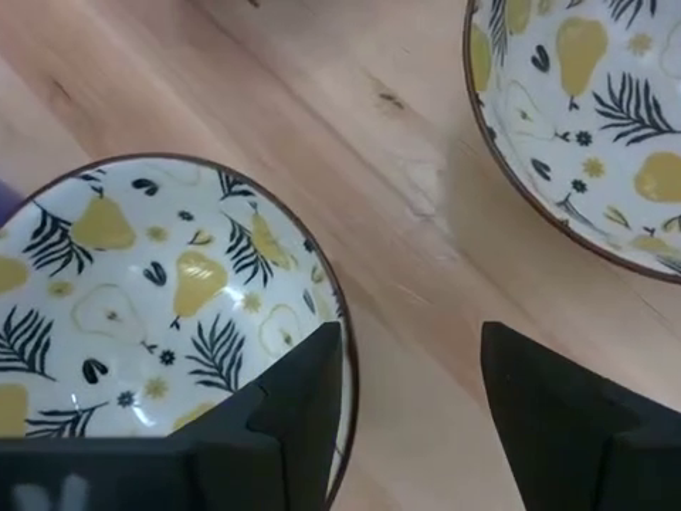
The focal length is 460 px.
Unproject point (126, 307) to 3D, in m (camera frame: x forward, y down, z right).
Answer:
(0.163, 0.018, -0.074)

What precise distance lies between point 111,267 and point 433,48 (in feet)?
0.456

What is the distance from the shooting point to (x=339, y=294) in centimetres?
11.3

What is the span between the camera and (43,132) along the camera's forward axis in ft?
0.652

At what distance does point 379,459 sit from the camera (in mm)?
152

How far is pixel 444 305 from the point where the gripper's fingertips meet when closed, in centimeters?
5.2

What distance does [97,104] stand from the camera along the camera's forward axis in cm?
19.6

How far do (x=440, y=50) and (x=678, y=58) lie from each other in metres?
0.080

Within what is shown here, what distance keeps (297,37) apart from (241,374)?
13.0 centimetres

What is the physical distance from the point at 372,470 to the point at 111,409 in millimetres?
91

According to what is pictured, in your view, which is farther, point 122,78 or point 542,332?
point 122,78

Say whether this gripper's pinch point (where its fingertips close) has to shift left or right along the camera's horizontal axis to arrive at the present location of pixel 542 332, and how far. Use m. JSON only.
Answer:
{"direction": "right", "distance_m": 0.050}

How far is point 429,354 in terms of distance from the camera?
15.5 cm

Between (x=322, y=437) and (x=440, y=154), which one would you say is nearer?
(x=322, y=437)

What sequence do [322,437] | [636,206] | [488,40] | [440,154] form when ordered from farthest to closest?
[440,154] → [636,206] → [488,40] → [322,437]

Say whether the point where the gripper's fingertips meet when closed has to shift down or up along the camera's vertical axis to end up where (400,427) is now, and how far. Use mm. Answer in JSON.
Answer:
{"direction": "down", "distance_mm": 39}

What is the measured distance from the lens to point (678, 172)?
0.143 m

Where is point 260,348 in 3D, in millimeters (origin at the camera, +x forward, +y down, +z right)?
(161, 32, -27)

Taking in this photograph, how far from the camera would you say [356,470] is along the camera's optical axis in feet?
0.503

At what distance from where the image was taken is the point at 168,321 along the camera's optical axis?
0.547ft

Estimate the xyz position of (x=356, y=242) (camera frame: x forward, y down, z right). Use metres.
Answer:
(0.166, -0.005, 0.006)

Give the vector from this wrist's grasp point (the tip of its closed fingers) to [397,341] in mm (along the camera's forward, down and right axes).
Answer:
(49, 11, 3)

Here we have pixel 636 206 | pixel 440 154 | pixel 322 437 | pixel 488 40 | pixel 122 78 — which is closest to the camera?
pixel 322 437

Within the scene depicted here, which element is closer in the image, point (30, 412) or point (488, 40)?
point (488, 40)

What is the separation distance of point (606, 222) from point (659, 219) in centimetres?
1.6

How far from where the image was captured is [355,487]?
15.2 centimetres
